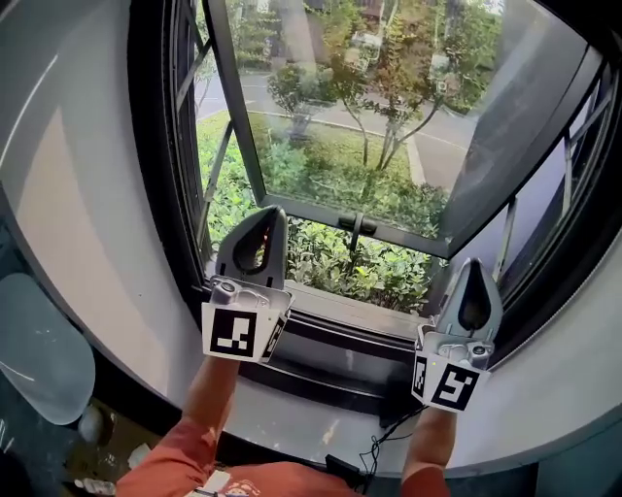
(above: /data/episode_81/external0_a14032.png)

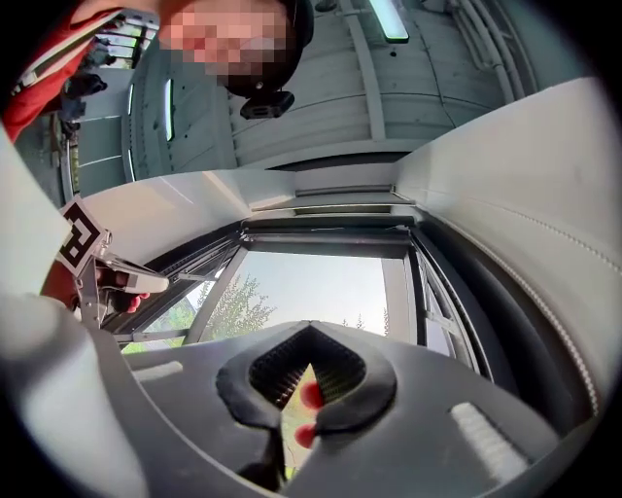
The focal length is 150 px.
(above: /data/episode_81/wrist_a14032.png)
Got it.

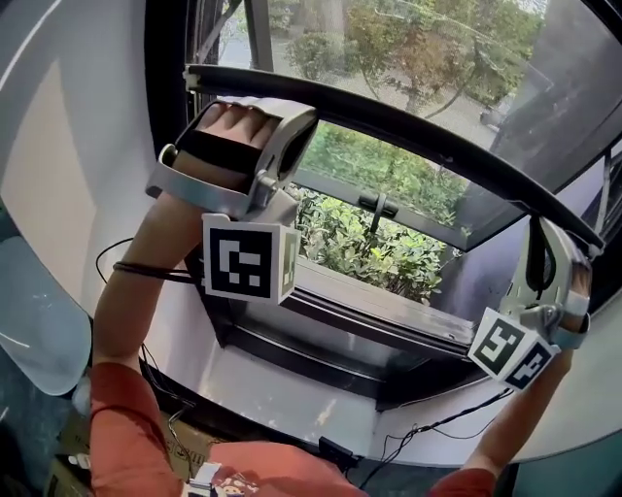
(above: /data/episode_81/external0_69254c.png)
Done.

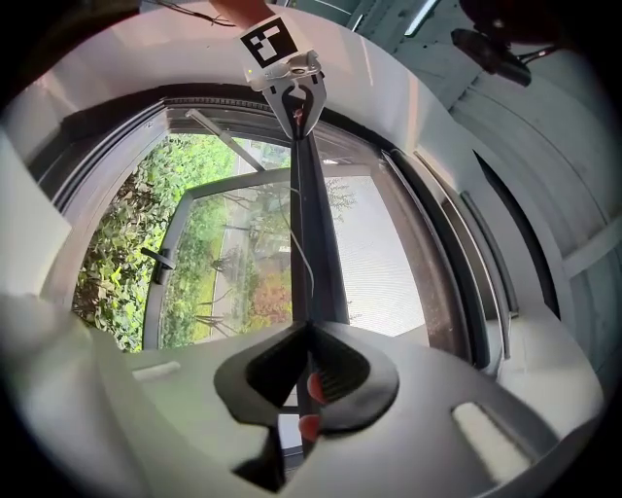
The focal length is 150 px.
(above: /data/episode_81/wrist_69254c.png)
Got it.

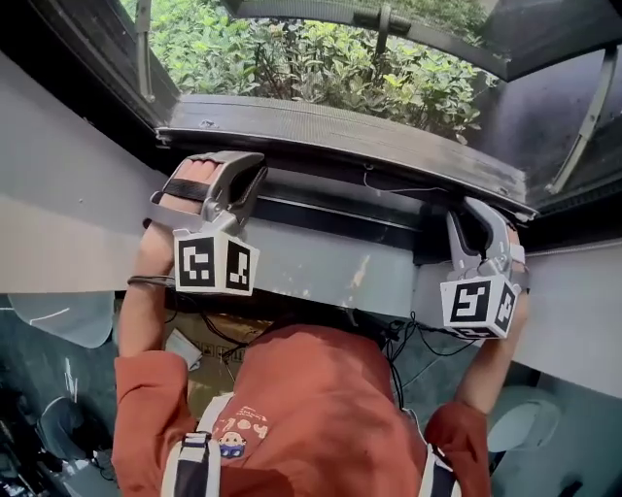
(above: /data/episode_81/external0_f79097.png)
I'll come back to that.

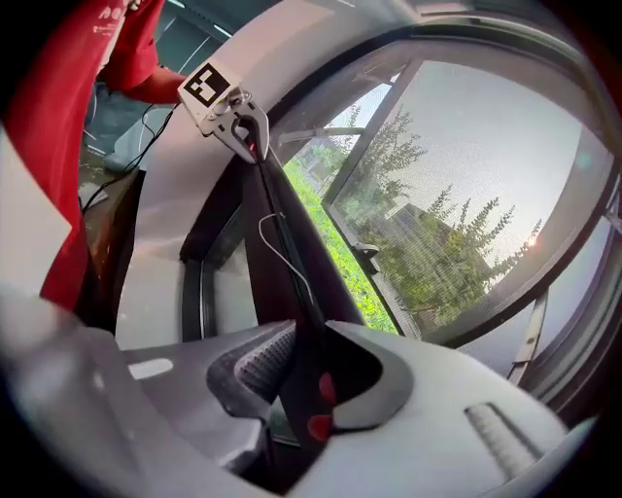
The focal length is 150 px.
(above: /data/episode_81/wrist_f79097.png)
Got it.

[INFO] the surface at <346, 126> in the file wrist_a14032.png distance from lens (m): 1.125
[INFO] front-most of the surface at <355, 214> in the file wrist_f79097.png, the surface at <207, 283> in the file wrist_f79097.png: surface at <355, 214> in the file wrist_f79097.png
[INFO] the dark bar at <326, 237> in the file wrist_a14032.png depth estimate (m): 0.502
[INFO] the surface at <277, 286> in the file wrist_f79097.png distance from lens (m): 0.135
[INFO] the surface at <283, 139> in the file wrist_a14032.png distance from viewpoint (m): 1.380
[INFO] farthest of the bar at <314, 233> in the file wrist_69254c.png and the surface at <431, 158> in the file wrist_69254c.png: surface at <431, 158> in the file wrist_69254c.png
